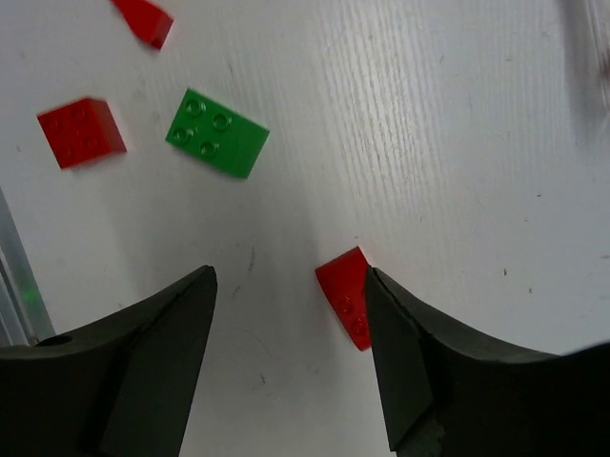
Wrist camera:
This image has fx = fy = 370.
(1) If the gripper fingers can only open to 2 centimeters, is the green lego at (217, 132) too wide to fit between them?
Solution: Yep.
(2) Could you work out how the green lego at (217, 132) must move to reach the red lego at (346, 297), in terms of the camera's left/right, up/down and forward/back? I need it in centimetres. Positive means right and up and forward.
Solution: +7.2, -9.3, +2.0
